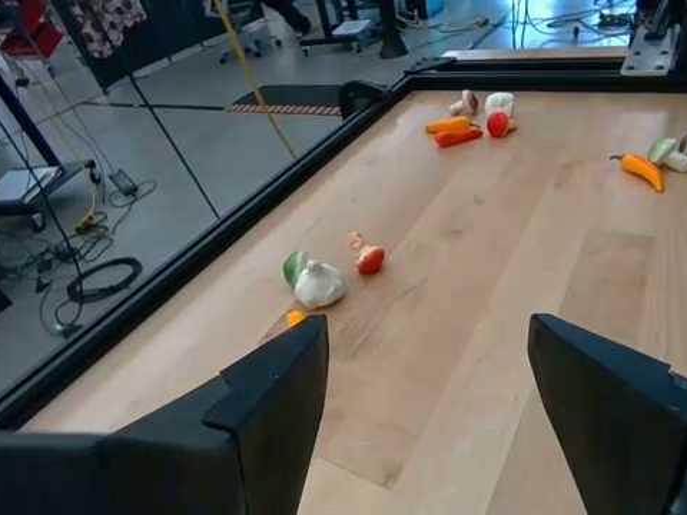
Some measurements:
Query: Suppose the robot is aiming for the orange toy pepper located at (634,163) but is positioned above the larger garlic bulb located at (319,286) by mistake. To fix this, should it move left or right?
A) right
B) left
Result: A) right
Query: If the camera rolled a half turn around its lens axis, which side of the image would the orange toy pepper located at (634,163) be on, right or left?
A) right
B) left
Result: B) left
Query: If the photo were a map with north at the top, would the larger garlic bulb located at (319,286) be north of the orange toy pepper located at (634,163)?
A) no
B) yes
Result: A) no
